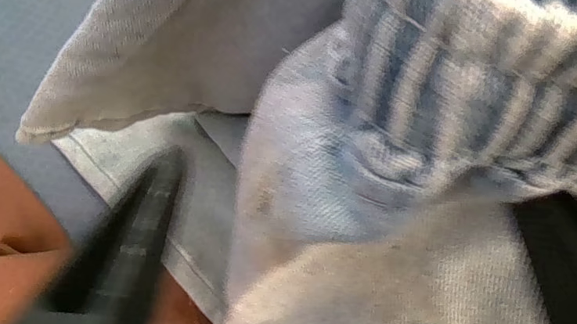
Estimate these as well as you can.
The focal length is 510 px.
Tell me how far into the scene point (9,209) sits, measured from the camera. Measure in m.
approx. 0.337 m
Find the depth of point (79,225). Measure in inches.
approx. 14.8 in
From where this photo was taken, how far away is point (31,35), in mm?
approx. 429 mm
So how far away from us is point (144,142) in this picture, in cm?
approx. 35.6 cm
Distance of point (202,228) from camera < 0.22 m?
no
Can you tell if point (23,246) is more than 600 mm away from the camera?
no
